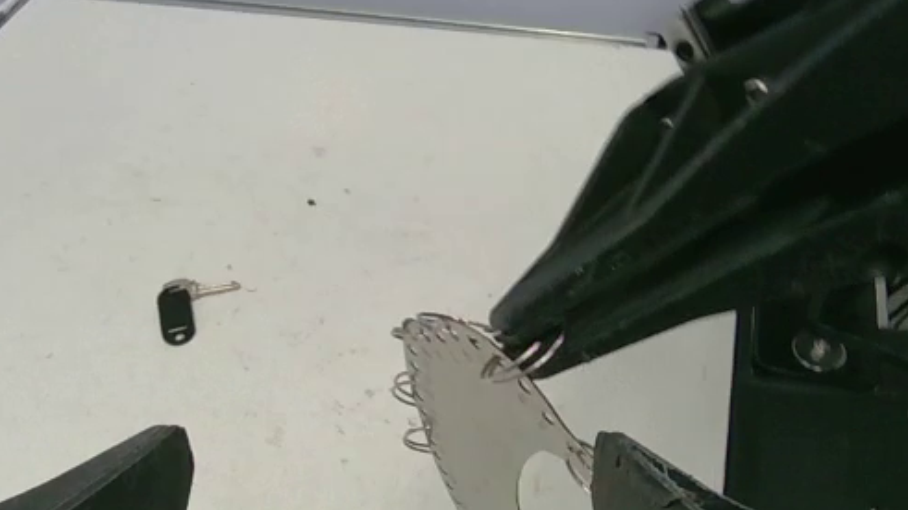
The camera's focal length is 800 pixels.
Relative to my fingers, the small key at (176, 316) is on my left.
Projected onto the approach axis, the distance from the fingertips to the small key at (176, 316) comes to 27.2 centimetres.
